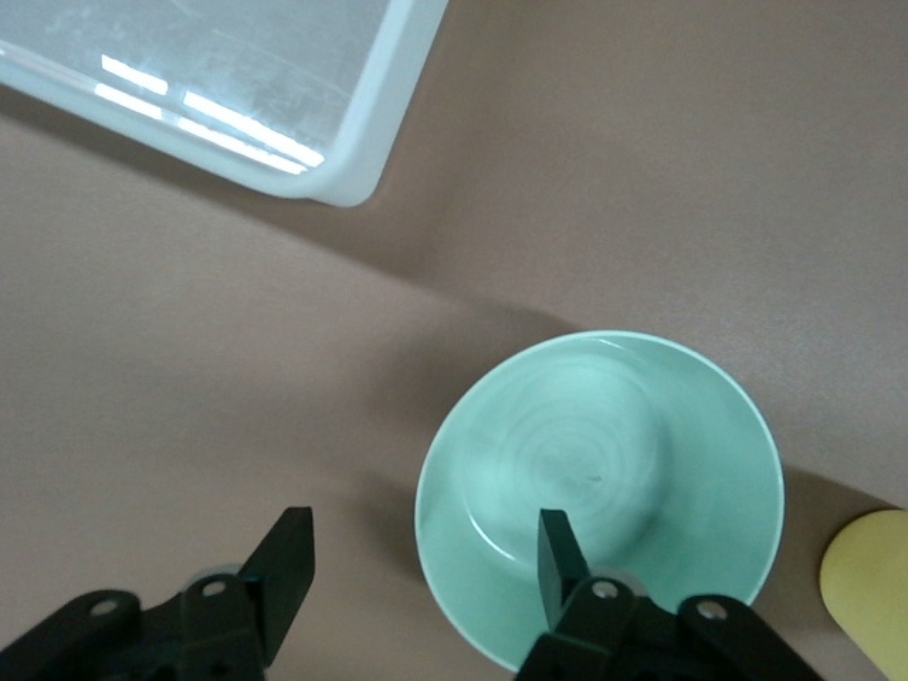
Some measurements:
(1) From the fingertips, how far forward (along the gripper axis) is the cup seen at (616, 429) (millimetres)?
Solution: 58 millimetres
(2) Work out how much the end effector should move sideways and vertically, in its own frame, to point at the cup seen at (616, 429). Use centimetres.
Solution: right by 7.3 centimetres, then up by 2.4 centimetres
